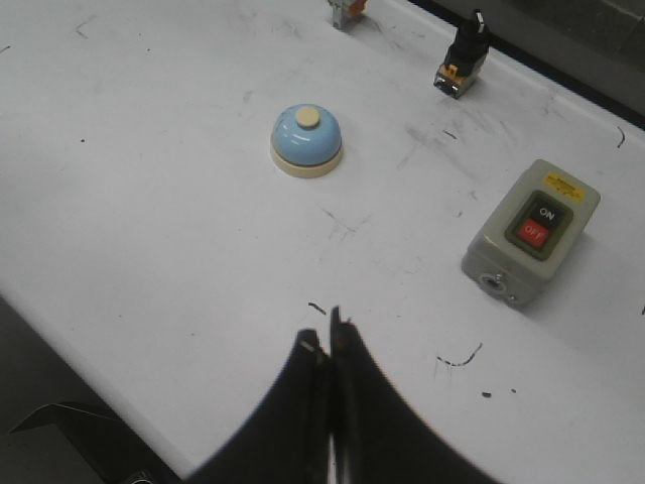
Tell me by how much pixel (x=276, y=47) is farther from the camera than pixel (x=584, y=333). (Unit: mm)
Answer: 129
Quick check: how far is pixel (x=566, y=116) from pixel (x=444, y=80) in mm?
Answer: 122
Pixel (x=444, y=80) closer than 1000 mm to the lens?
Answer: Yes
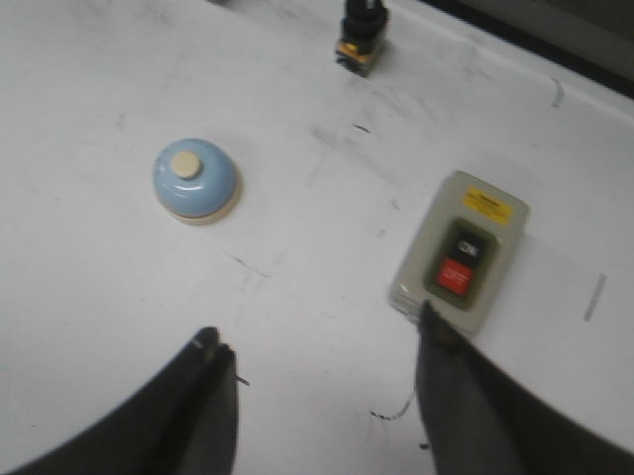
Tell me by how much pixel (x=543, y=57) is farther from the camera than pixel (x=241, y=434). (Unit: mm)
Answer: 81
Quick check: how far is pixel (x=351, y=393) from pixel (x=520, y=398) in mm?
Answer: 269
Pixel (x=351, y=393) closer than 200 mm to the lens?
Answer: No
